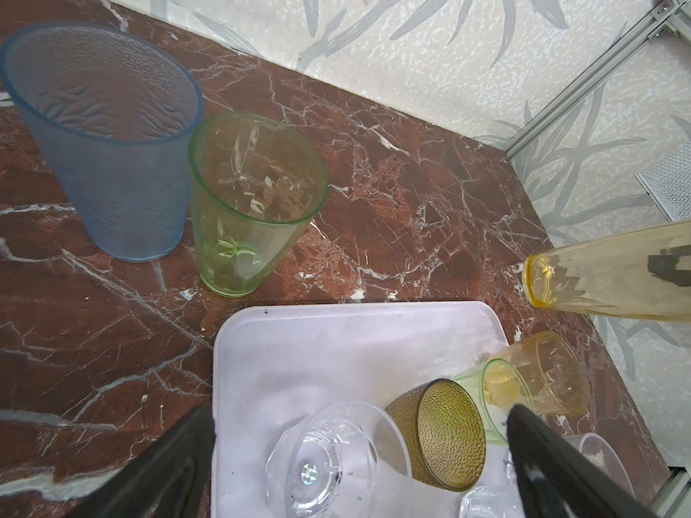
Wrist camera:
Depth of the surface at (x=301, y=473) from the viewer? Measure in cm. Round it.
The surface at (x=301, y=473) sits about 24 cm away.

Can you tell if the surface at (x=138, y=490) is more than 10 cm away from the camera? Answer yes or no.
No.

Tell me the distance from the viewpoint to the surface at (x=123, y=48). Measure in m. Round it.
It's 0.18 m away.

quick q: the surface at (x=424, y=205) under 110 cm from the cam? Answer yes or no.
Yes.

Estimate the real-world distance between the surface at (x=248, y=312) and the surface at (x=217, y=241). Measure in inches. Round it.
I get 4 in.

